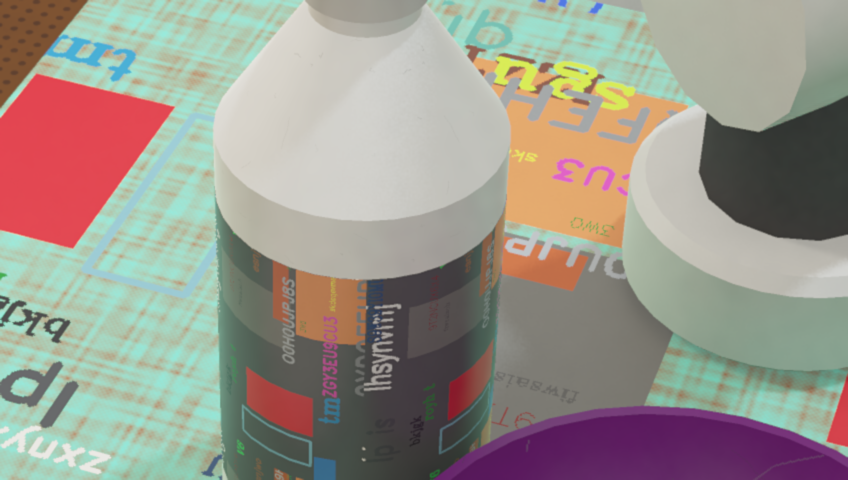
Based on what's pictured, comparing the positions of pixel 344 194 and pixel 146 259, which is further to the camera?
pixel 146 259

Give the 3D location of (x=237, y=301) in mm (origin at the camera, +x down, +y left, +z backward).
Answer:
(15, 44, -583)

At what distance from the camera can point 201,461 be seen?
658 mm

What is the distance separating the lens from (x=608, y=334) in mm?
702

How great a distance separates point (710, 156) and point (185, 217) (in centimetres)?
16.0

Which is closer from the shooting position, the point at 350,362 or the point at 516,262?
the point at 350,362

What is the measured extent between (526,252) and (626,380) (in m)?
0.061

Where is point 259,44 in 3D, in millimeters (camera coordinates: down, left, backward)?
(-64, 54, -807)

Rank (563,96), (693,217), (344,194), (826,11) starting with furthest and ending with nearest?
(563,96) → (693,217) → (826,11) → (344,194)

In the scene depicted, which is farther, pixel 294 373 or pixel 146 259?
pixel 146 259

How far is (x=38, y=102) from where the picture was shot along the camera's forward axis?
2.553ft

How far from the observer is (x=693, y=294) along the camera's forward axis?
685 mm

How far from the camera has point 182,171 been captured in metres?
0.754

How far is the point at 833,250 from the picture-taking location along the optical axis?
68.0 centimetres

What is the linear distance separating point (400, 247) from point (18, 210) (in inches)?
8.51

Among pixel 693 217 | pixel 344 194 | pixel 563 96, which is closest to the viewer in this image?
pixel 344 194

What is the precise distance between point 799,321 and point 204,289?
171 mm

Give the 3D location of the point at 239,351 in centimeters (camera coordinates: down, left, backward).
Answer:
(2.7, 4.4, -59.2)

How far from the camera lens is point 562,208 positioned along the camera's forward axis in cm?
74.6

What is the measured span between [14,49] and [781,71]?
1.385m

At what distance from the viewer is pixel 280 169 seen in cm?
55.1

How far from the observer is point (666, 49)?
26.26 inches

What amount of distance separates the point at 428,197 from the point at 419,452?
7.8cm
